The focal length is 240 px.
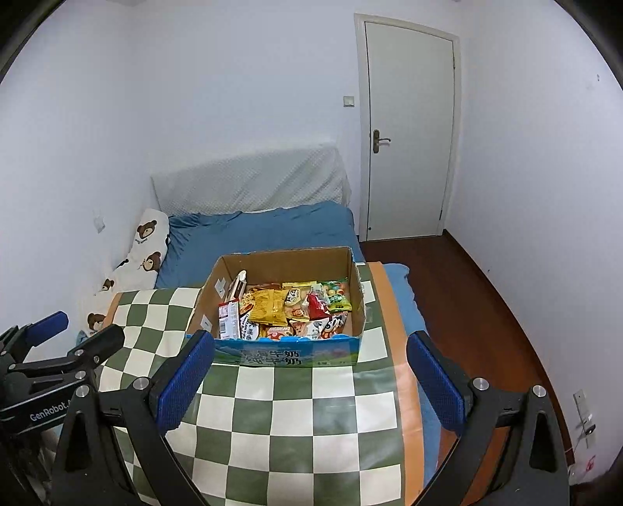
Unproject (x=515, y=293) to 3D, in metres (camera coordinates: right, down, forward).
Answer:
(1.321, 0.195, 1.118)

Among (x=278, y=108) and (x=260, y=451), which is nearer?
(x=260, y=451)

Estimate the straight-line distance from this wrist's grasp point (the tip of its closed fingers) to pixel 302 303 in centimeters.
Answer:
38.7

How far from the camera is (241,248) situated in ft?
4.235

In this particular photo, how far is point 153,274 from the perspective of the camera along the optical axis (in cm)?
111.2

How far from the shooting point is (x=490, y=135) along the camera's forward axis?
1015 mm

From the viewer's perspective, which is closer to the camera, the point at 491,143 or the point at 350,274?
the point at 350,274

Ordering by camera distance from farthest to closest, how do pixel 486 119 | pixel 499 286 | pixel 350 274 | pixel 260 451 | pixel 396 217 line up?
1. pixel 396 217
2. pixel 499 286
3. pixel 486 119
4. pixel 350 274
5. pixel 260 451

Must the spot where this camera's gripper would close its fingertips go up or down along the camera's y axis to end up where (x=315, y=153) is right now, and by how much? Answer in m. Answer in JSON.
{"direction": "up", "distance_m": 0.741}

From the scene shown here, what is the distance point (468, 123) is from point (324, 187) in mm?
1134

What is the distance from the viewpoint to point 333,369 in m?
0.412

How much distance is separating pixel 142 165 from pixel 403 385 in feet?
6.082

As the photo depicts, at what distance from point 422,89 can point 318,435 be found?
5.831ft

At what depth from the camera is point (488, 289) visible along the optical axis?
1.387m

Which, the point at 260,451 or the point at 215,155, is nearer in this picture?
the point at 260,451

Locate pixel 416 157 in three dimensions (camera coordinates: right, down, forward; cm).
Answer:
(74.4, -73.7, 144.3)

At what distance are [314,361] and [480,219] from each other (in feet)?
5.231

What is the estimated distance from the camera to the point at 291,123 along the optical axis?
1.345 meters

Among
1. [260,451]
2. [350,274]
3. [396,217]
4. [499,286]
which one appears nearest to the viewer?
[260,451]

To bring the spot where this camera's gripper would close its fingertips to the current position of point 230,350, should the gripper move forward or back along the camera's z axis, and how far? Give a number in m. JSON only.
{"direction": "forward", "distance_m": 0.258}

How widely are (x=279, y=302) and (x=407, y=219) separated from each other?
1.585 m

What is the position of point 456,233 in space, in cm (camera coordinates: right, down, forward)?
(118.0, -24.0, 166.9)

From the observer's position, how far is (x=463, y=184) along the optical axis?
56.36 inches

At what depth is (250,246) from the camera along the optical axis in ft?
4.260

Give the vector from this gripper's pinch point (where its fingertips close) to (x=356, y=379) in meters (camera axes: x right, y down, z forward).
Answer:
(0.082, 0.171, 0.263)

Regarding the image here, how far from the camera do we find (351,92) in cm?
121.1

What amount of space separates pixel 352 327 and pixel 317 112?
53.25 inches
